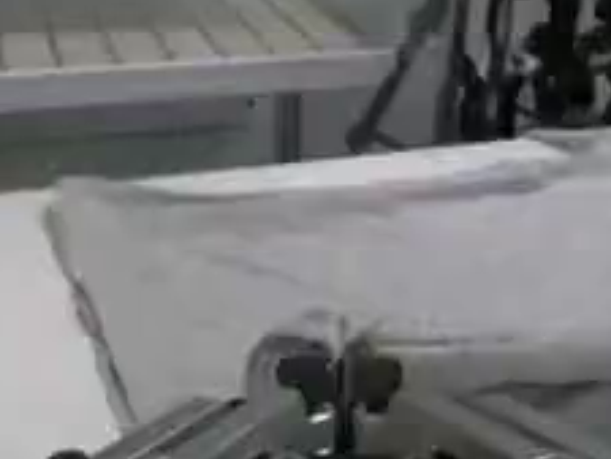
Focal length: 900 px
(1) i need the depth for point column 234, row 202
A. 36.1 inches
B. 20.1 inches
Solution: B
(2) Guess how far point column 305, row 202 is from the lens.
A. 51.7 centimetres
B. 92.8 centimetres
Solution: A
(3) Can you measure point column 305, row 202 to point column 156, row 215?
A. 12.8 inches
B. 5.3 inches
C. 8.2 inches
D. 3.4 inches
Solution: D
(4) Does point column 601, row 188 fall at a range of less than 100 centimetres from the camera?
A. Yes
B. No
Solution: A
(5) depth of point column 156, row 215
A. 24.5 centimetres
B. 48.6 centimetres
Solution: B
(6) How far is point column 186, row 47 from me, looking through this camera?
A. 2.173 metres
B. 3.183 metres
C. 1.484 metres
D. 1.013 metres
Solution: D
